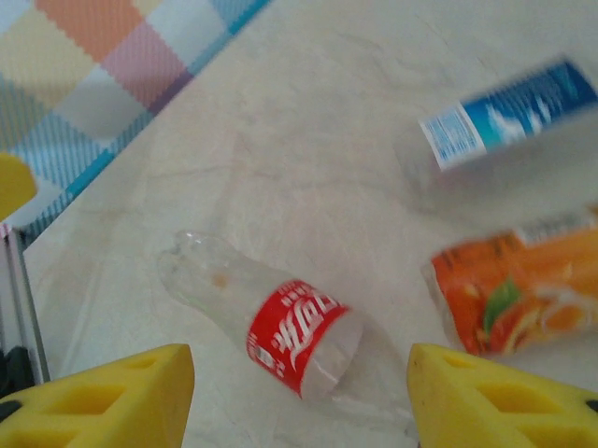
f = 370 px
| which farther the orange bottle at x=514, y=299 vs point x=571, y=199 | Point x=571, y=199. |
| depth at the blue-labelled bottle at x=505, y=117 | 21.8 centimetres. |
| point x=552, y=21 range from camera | 29.8 centimetres. |
